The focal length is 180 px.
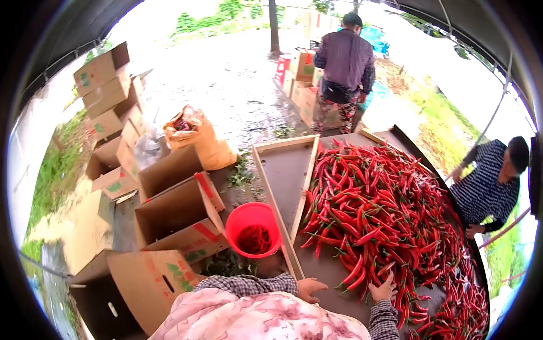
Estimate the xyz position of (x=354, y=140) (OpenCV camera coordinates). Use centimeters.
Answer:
(50.6, -18.1, 98.1)

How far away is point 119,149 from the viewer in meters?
1.085

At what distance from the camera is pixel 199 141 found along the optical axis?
119.4 cm

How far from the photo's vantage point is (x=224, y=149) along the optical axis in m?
1.432

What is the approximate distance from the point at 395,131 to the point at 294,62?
1424mm

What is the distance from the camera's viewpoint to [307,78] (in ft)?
6.053

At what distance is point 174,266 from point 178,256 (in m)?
0.084

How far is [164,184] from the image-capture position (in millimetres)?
1006

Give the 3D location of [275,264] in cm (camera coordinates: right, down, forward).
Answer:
(3.1, 70.4, 117.0)

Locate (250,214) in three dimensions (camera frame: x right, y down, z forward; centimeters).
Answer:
(-15.6, 32.1, 123.6)

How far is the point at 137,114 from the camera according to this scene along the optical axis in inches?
60.74

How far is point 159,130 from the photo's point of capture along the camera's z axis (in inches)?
46.09

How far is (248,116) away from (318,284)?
204.4 cm

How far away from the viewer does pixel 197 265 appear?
1106 millimetres

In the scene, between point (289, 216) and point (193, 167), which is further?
point (193, 167)

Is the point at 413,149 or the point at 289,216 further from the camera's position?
the point at 413,149

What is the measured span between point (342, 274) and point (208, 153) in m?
1.186

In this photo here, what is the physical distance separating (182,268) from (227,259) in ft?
1.787

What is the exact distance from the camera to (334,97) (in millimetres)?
1216

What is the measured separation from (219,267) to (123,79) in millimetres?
1833
